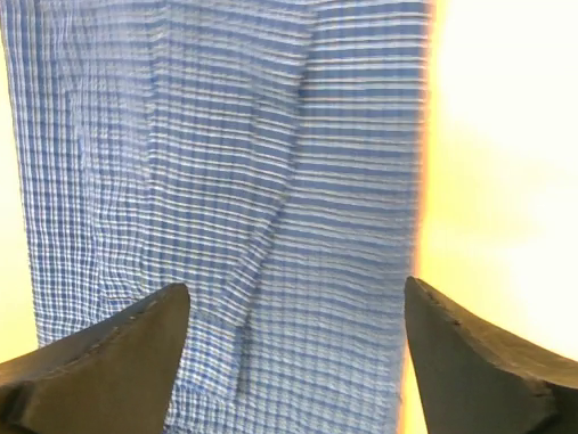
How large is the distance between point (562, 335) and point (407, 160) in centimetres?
11.5

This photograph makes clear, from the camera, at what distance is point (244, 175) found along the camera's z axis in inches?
9.39

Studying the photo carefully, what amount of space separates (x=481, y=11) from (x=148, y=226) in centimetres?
21.1

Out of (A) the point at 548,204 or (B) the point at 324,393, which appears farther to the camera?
(B) the point at 324,393

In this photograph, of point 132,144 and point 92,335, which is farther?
point 132,144

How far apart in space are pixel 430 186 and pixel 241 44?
0.376ft

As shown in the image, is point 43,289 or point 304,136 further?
point 43,289

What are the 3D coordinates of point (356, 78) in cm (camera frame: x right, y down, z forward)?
(3.1, -6.3, 20.6)

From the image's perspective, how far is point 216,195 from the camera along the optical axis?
249 mm

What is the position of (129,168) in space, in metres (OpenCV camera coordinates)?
(-0.094, -0.029, 0.271)

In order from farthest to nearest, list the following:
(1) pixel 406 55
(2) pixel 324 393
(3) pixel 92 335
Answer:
(2) pixel 324 393 > (1) pixel 406 55 > (3) pixel 92 335

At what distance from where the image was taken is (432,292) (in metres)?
0.125

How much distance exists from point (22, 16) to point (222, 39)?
0.141m

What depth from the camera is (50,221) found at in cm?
31.9

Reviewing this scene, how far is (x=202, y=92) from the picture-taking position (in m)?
0.235

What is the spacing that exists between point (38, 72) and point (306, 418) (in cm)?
26.5

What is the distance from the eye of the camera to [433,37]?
0.661 feet

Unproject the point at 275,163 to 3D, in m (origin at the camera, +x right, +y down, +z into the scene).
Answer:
(-0.007, -0.027, 0.229)

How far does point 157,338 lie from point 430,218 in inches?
5.83

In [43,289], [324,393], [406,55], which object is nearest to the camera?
[406,55]

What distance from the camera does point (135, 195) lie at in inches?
10.86

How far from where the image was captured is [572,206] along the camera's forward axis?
0.639 feet

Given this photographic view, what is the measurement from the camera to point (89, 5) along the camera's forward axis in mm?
255
